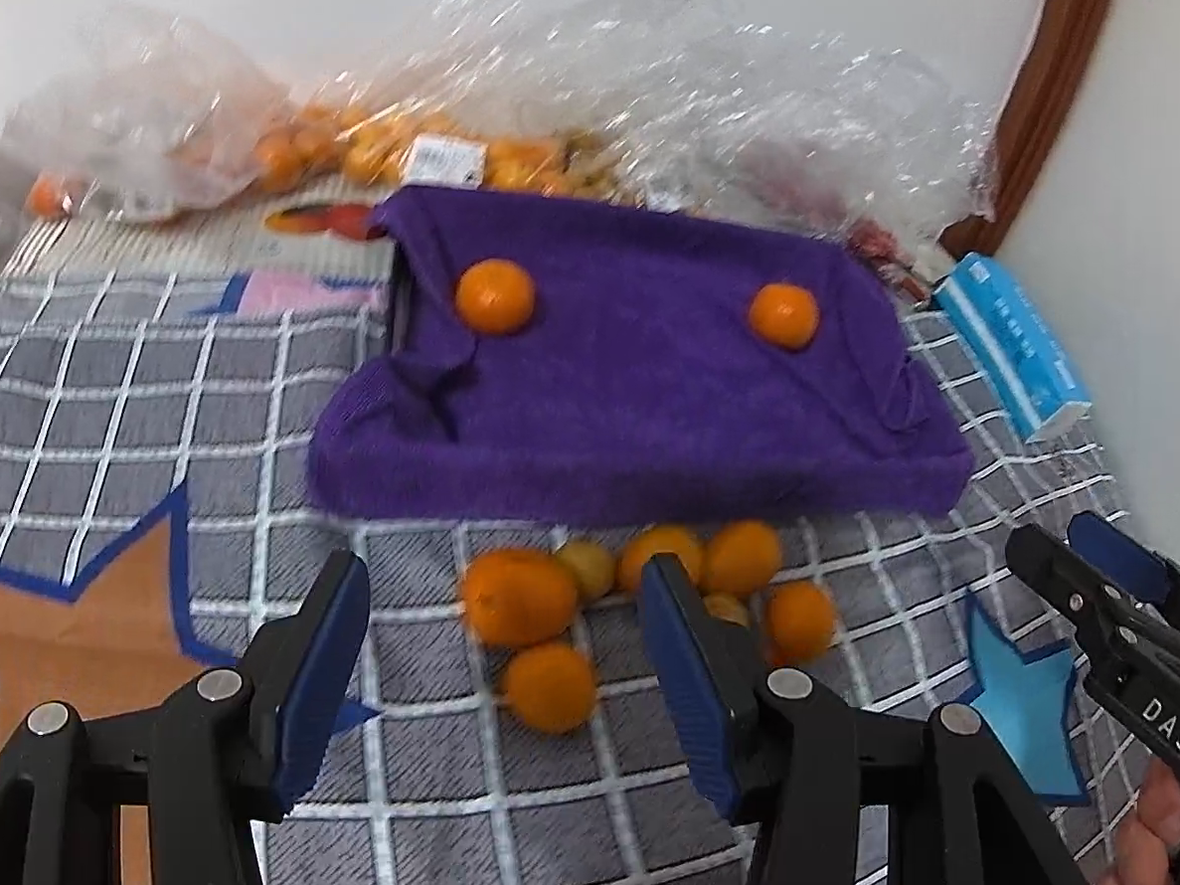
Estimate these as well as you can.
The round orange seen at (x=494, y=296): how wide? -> 4.1cm
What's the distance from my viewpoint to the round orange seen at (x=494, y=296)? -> 30.5cm
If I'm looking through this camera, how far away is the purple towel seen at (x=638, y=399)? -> 30.9cm
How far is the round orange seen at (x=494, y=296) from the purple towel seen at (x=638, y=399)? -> 9.0cm
